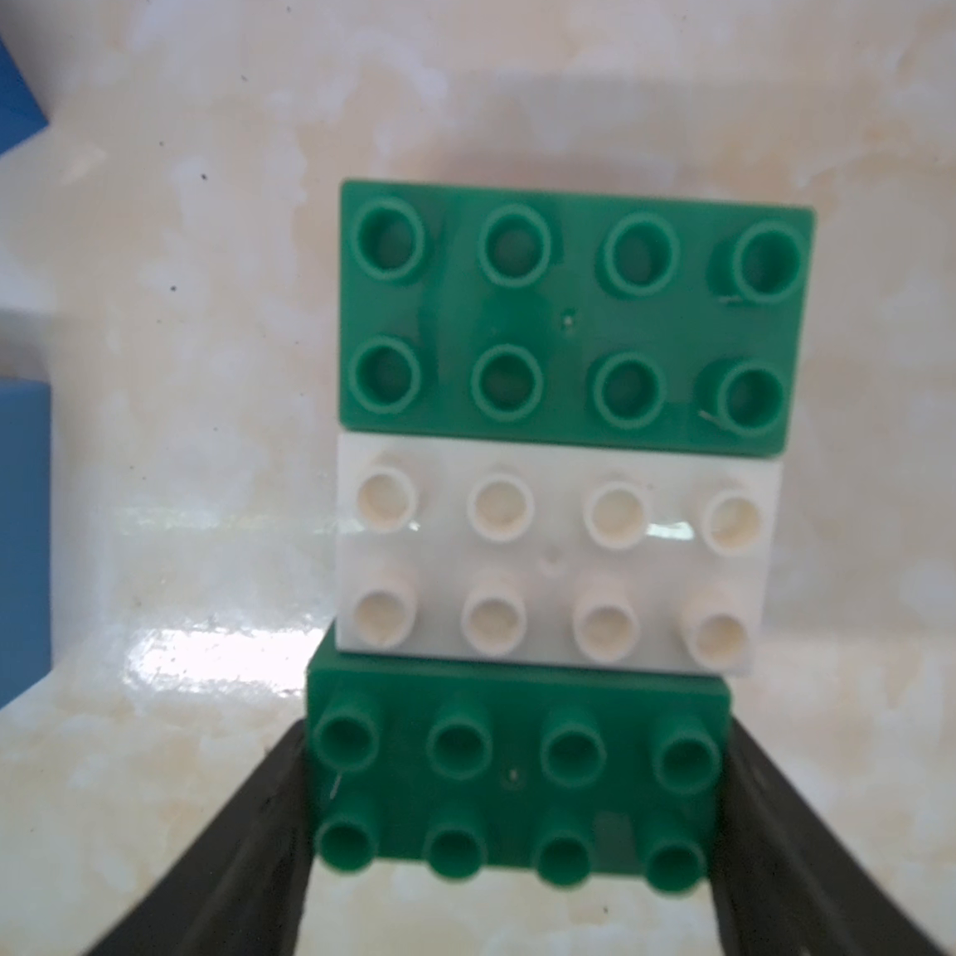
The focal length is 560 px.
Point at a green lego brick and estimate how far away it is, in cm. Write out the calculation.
Location: (552, 318)
Edges: (341, 305), (798, 333)
Span in pixels = sqrt((798 - 341)^2 + (333 - 305)^2) = 458 px
Physical span ≈ 6.1 cm
Distance from the camera = focal length * physical span / span in pixels = 560 * 6.1 / 458 = 7.5 cm
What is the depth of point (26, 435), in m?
0.11
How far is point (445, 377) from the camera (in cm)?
7.5
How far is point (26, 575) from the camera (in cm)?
11.8
